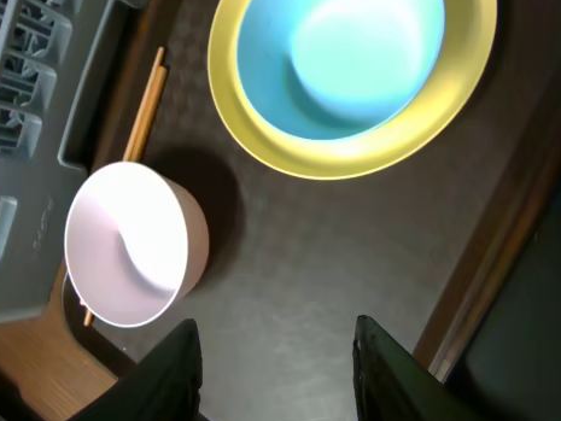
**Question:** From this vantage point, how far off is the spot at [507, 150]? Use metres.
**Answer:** About 0.227 metres

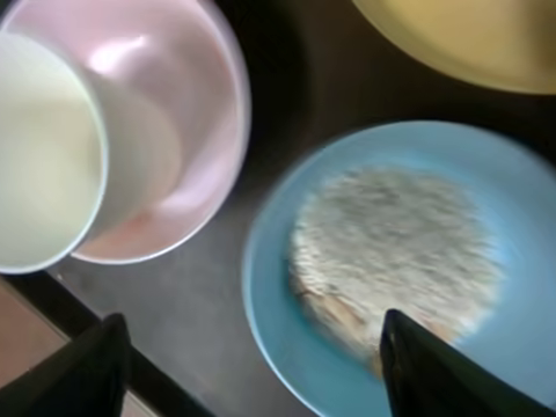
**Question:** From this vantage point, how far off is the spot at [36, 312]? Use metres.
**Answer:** About 0.214 metres

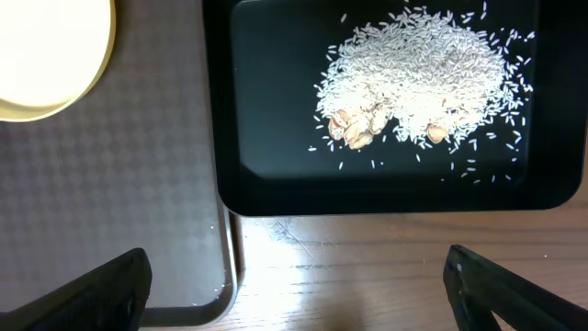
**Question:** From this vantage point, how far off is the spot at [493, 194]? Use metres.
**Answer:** About 0.255 metres

